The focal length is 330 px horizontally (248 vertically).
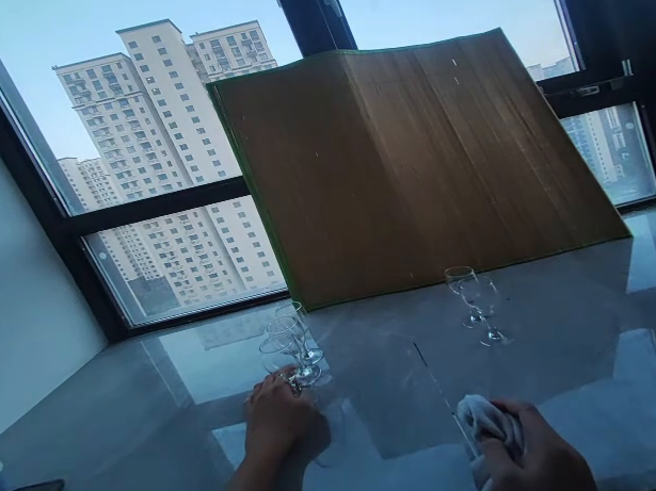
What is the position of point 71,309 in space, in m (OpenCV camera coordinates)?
(-0.723, 0.227, 1.020)

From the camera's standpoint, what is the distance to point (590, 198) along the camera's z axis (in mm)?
814

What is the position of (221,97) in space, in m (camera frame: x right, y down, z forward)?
(-0.284, -0.519, 0.802)

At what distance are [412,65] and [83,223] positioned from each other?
3.576 feet

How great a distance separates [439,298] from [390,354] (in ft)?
0.644

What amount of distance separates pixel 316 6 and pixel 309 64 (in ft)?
0.606

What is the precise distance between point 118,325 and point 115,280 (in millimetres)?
175

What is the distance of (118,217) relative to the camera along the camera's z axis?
3.238 ft

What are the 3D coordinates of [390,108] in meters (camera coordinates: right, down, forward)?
(0.162, -0.471, 0.780)

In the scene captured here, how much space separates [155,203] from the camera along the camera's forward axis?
0.965 meters

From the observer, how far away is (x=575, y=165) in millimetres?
809

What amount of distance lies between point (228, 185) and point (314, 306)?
0.492m

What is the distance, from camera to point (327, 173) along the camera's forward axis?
0.790 meters

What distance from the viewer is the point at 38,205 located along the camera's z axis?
0.920 meters

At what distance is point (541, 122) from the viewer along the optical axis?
0.799 metres

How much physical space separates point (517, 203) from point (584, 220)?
17.5 centimetres

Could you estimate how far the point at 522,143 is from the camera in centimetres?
80.4

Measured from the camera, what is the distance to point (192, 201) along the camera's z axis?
3.182 ft
